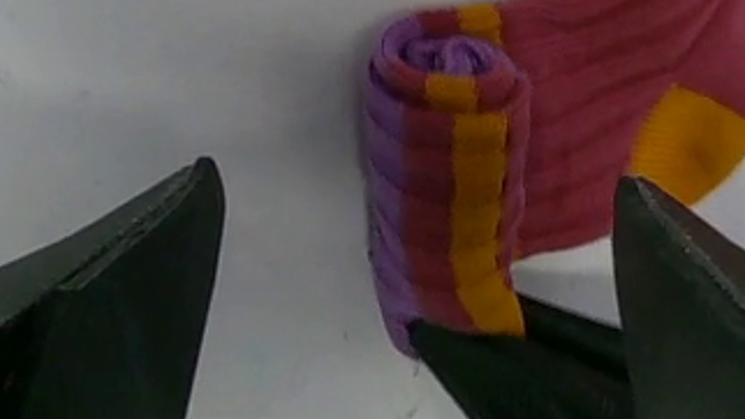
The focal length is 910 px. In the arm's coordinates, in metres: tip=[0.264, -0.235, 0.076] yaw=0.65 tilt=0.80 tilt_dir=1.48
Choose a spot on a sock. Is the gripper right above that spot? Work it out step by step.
Sock: at (637, 63)
Going straight down, the gripper lands at: (256, 81)
Gap right in the picture ≈ 0.104 m
Gap up in the picture ≈ -0.010 m
Picture right, in the arm's axes = (cos(yaw), sin(yaw)) = (cos(0.65), sin(0.65)) = (0.796, 0.605)
Picture up, in the arm's axes = (-sin(yaw), cos(yaw)) = (-0.605, 0.796)
Move = gap right * picture right + gap up * picture up = 0.104 * (0.796, 0.605) + (-0.010) * (-0.605, 0.796) = (0.089, 0.055) m
Goal = tip + move = (0.264, -0.235) + (0.089, 0.055) = (0.353, -0.180) m
Distance to move = sqrt(0.089^2 + 0.055^2) = 0.105 m
Lined up (within 0.02 m)? 0.105 >= 0.02, so no
